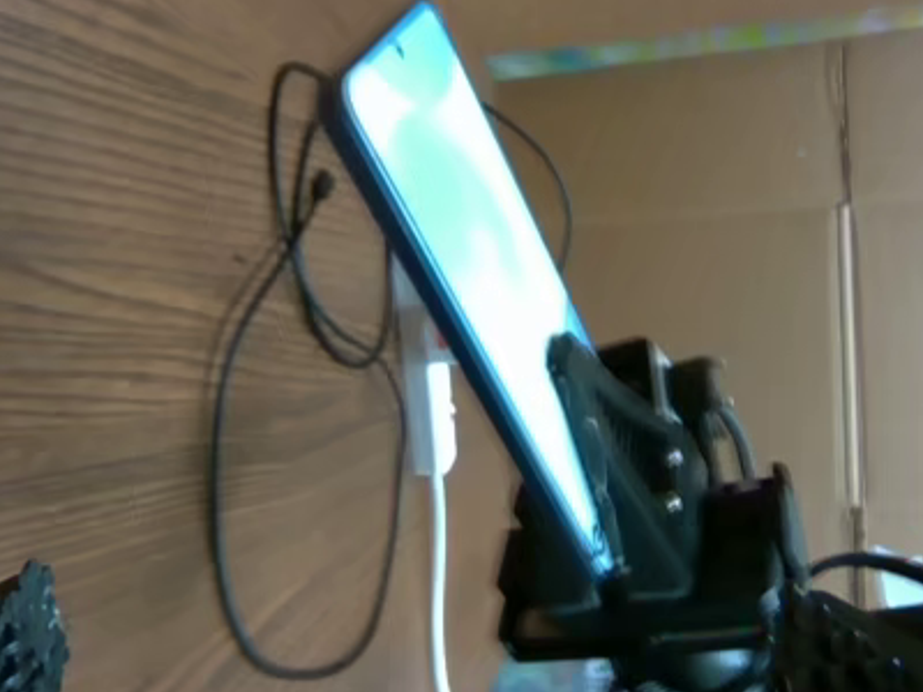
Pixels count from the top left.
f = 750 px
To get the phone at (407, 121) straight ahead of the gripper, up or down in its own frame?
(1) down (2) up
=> 2
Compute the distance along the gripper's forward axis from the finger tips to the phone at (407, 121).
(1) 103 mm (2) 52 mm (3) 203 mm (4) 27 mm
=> 1
